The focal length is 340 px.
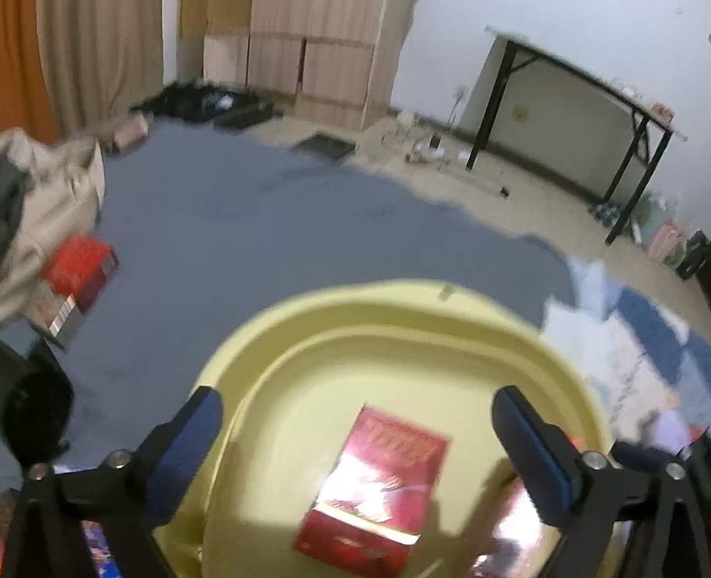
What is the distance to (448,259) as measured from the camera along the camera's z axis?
29.8 centimetres

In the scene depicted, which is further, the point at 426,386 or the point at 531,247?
the point at 531,247

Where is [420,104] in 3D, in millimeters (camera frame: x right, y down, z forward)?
(397, -1128, 1814)

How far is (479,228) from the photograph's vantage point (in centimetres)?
34.2

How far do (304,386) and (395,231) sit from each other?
0.171 metres

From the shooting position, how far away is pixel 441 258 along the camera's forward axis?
29.8 centimetres

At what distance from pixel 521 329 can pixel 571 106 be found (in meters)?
1.964

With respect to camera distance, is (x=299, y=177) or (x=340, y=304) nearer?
(x=340, y=304)

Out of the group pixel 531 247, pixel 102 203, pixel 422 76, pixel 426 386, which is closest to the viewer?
pixel 426 386

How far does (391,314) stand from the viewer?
21.0cm

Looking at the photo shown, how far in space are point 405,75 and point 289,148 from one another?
1788mm

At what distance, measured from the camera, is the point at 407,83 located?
1746 mm

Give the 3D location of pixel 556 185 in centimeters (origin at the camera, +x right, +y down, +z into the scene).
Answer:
(124.5, -64.3, 174.4)

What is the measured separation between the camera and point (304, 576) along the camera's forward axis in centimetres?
12.8

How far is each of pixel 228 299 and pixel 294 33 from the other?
5.684 feet

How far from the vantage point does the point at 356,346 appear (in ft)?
0.690

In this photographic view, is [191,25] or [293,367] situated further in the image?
[191,25]

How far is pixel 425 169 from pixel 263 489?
1.519 metres

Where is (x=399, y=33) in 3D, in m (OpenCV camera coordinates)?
(0.240, -1.400, 1.445)

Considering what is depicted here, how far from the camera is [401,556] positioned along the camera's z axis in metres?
0.127

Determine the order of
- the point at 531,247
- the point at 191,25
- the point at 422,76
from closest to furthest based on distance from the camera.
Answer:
the point at 531,247, the point at 191,25, the point at 422,76

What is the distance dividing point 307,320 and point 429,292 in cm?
8.3

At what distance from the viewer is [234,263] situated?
9.97 inches
